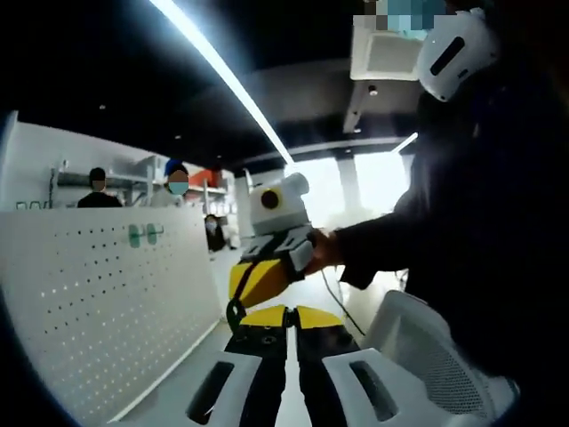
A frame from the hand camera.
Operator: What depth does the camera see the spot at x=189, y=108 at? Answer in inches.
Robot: approx. 91.0 inches
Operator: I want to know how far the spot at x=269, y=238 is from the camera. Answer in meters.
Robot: approx. 0.228 meters
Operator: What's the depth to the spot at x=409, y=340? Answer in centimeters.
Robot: approx. 19.4 centimeters
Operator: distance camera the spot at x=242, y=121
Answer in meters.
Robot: approx. 3.139 meters
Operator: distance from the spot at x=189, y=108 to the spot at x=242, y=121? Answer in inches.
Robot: approx. 42.4 inches
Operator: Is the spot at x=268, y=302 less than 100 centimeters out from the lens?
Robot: yes
